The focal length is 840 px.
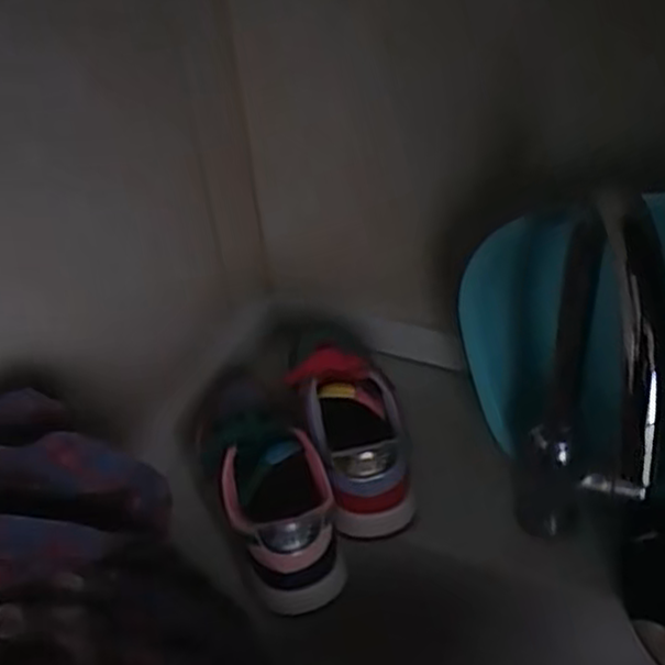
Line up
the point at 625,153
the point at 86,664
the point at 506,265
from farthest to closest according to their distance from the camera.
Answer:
the point at 625,153, the point at 506,265, the point at 86,664

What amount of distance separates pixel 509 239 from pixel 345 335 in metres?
0.243

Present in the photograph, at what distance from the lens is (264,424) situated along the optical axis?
674 mm

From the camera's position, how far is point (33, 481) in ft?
1.747

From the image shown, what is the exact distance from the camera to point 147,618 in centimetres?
52.4

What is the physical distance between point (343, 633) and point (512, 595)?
145mm

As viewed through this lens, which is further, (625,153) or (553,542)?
(625,153)

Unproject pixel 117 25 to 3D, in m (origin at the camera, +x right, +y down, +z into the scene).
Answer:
(-0.145, -0.206, 0.563)

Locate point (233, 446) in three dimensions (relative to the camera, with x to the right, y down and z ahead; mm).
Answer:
(-77, 89, 651)

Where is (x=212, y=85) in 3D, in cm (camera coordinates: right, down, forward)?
(-9.3, -19.2, 65.1)

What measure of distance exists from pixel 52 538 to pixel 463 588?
35.1 cm

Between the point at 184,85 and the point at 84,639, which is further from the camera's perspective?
the point at 184,85

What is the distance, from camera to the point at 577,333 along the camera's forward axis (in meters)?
0.598

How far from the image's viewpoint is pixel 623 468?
2.082ft

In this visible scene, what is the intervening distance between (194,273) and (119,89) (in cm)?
27.1

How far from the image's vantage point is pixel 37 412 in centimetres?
53.4

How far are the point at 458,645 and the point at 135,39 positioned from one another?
1.795 feet

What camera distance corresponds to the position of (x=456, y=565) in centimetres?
69.2

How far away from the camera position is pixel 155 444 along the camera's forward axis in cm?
75.0

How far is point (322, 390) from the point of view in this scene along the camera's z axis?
702mm

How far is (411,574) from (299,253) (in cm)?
34.4

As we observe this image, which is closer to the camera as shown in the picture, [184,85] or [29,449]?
[29,449]

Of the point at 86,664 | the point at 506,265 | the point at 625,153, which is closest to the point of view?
the point at 86,664
